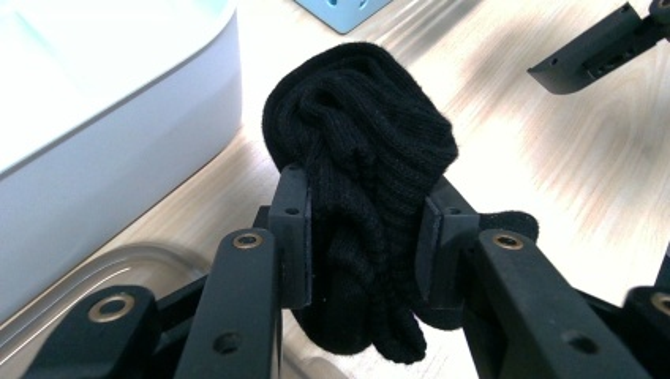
The rolled sock @ [364, 182] lies at roughly 0.087 meters from the camera.
The Euclidean distance from the rolled sock @ [364, 182] to the surface at [405, 90] measures 0.028 meters.
The Euclidean distance from the surface at [639, 225] to the surface at [666, 253] measures 0.020 meters.
The distance between the lens and the surface at [405, 90] is 0.093 meters.
Taking depth into account, the surface at [239, 165] and the surface at [446, 307] are 0.131 meters apart.
The surface at [492, 281] has a depth from the camera of 0.064 meters.
